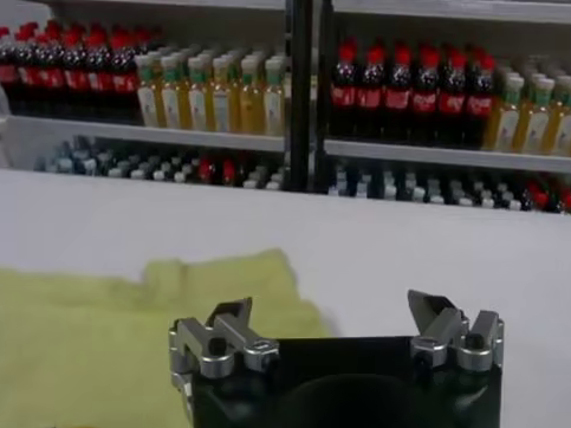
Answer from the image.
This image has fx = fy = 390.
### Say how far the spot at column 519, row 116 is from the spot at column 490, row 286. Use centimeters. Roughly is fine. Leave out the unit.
75

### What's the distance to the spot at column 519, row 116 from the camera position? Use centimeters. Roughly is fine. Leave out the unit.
96

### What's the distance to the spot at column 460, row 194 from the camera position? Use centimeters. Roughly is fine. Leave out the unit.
111

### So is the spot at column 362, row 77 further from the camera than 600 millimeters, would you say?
yes

